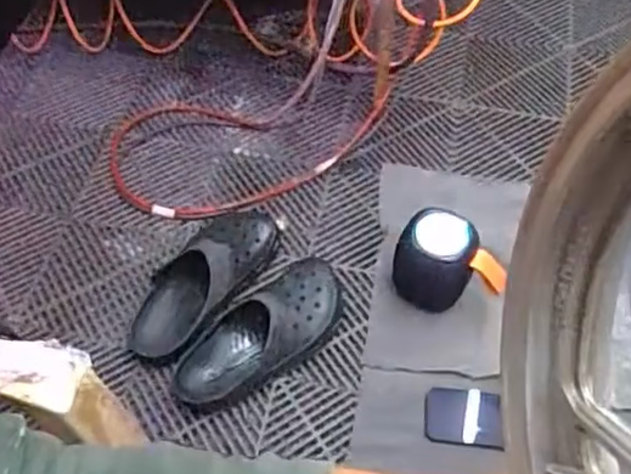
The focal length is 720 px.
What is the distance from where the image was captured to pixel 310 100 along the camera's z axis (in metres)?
1.323

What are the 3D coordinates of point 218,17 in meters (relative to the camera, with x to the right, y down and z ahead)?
(-0.194, -0.439, 1.444)

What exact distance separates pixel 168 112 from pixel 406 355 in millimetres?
647

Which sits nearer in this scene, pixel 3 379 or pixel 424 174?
pixel 3 379

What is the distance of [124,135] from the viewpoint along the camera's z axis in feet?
4.314

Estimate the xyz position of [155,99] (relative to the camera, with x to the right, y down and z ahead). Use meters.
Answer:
(-0.303, -0.260, 1.365)

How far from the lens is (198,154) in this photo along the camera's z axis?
1290 mm

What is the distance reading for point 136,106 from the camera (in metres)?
1.352

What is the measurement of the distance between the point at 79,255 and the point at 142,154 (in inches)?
9.25

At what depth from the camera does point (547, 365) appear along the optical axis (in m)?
0.393

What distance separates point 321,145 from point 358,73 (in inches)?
6.17

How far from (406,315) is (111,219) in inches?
20.01

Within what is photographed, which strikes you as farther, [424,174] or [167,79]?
[167,79]

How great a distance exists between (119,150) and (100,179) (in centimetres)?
7.8

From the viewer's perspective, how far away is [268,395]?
99.7 cm

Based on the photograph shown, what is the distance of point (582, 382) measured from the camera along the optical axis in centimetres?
38.4

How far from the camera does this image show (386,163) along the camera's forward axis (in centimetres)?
125.2

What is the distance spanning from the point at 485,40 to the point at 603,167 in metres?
1.181

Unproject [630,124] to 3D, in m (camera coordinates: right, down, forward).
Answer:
(0.133, -0.048, 0.305)

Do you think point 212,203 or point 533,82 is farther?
point 533,82

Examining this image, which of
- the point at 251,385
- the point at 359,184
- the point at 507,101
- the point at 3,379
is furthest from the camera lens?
the point at 507,101

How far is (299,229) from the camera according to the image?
3.865 feet

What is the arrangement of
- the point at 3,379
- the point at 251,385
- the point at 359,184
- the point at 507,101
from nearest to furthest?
the point at 3,379
the point at 251,385
the point at 359,184
the point at 507,101
